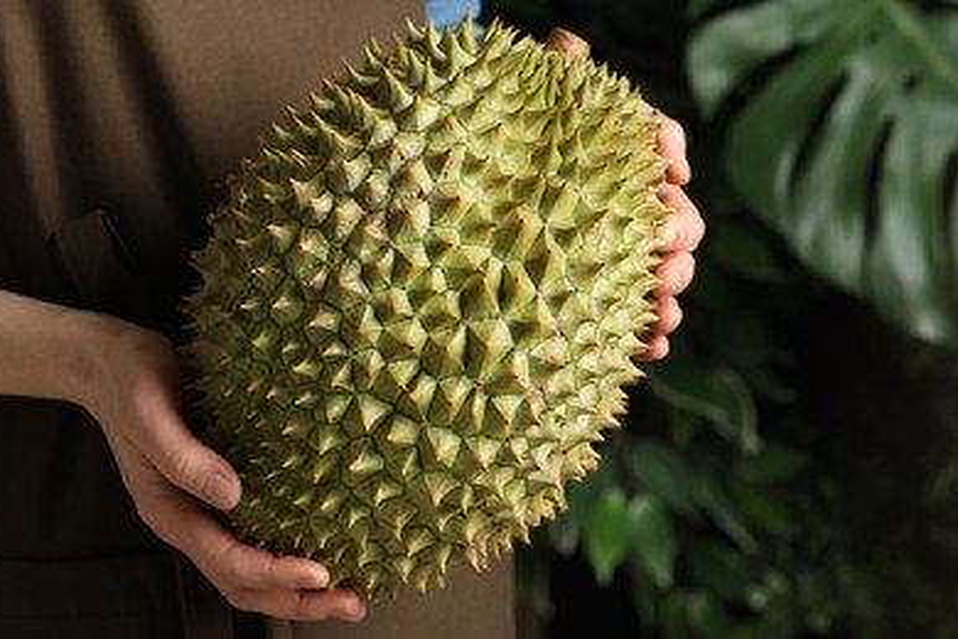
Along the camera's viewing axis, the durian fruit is four feet out.
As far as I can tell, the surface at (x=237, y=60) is four feet from the camera.
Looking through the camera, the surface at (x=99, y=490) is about four feet away.
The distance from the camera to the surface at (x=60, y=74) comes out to four feet.
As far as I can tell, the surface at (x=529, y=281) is four feet from the camera.
